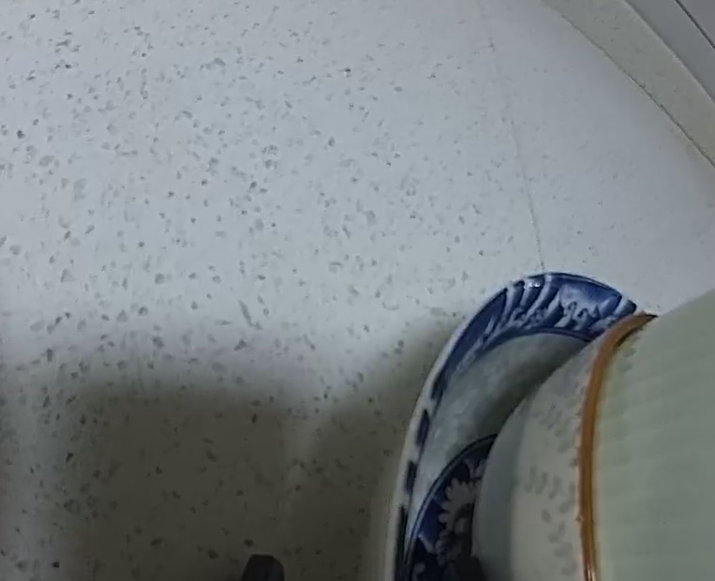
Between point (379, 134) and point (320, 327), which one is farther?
point (379, 134)

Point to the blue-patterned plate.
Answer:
[442, 388]

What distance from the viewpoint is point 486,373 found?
0.468 feet

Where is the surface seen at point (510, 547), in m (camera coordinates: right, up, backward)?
(0.030, -0.049, -0.100)

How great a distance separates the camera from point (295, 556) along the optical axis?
12.9cm

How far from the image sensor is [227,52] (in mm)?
197

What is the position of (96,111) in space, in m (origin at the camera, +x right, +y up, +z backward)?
(-0.075, 0.056, -0.153)

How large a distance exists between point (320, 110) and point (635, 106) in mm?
369

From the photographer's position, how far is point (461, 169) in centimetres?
24.8

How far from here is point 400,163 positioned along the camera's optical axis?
22.4 cm

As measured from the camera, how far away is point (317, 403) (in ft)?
0.50

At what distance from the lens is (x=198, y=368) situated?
13.8 centimetres

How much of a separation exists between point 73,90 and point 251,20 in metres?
0.09

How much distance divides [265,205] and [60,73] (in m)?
0.08

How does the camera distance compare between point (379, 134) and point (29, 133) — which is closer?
point (29, 133)

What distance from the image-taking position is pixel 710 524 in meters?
0.07

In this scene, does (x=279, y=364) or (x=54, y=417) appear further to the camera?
(x=279, y=364)

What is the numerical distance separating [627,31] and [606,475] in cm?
48.9

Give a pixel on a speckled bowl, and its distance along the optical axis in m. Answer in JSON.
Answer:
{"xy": [541, 502], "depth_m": 0.099}
